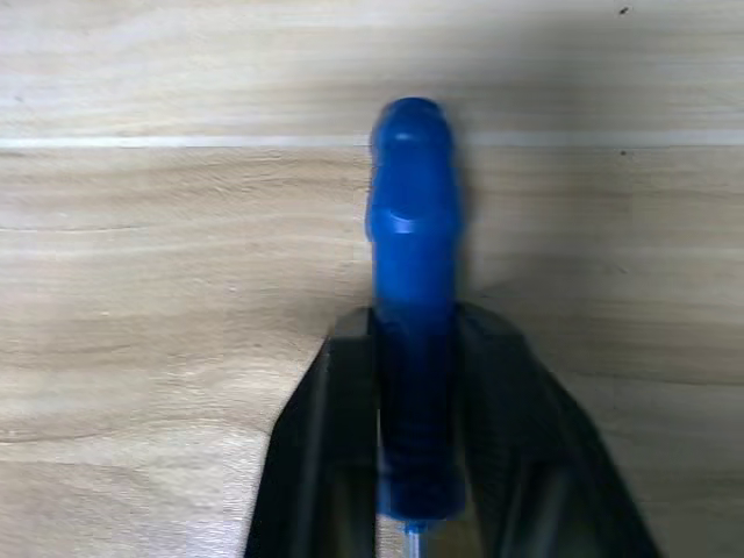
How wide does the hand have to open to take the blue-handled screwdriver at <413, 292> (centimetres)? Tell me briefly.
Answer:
The blue-handled screwdriver at <413, 292> is roughly 1.6cm across.
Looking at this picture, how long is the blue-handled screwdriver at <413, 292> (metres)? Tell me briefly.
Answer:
The estimate for the length of the blue-handled screwdriver at <413, 292> is 0.085m.
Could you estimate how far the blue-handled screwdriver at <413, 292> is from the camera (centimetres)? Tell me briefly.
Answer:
Seen from the camera, the blue-handled screwdriver at <413, 292> lies at a depth of 8.9cm.
